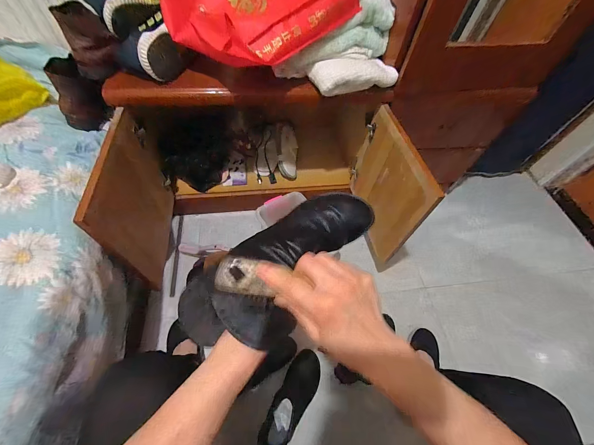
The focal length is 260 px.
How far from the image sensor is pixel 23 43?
2.318 ft

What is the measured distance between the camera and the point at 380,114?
708 millimetres

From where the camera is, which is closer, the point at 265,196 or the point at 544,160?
the point at 265,196

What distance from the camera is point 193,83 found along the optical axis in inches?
31.10

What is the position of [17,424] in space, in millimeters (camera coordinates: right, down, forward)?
(-396, 286, 366)

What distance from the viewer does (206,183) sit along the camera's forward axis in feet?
3.088

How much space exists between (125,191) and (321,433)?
2.669 feet

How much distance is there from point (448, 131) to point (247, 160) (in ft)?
2.545

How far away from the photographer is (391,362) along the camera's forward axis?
24.9 centimetres

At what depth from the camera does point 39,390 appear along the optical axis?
0.393 m

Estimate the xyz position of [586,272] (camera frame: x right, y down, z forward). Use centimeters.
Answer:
(105.9, 18.4, 94.7)

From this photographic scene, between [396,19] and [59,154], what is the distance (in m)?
0.834

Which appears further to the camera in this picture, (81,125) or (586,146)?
(586,146)

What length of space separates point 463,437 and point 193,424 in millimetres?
258

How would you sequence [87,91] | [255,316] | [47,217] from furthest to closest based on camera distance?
1. [87,91]
2. [47,217]
3. [255,316]

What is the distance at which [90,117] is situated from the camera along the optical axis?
2.055 feet

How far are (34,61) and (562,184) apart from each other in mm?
1972

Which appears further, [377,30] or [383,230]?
[383,230]

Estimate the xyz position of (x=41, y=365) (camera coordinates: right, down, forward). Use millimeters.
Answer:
(-398, 222, 402)

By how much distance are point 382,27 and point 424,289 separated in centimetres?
80.3

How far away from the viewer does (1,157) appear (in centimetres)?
52.1

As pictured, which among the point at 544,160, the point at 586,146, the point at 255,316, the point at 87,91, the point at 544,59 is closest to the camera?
the point at 255,316

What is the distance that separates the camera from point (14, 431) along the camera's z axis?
0.361 m
